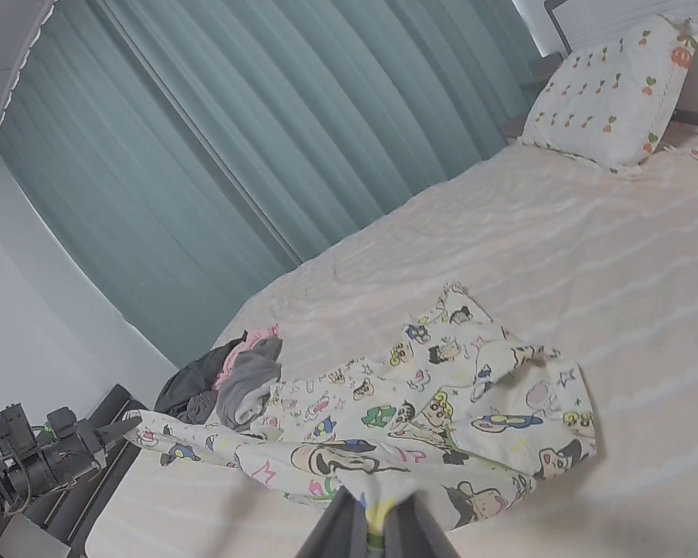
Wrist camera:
Can you estimate how far point (298,143) is from point (222,277)?
[1] 3.48 m [2] 1.87 m [3] 0.54 m [4] 1.01 m
Answer: 4
Camera distance of point (222,277)?
[1] 4.12 m [2] 2.08 m
Answer: 2
Please determine how far apart point (317,356) and point (384,291) are.
[1] 0.22 m [2] 0.14 m [3] 0.06 m [4] 0.09 m
Answer: 1
Which object, point (317,356) or point (298,143), has more distance to the camera?
[1] point (317,356) [2] point (298,143)
Answer: 2
For this image, determine the depth of point (85,398).
[1] 3.30 m [2] 1.93 m [3] 5.65 m [4] 1.13 m
Answer: 2
distance point (201,173) and point (96,306)
[1] 0.86 m [2] 1.52 m
Answer: 2
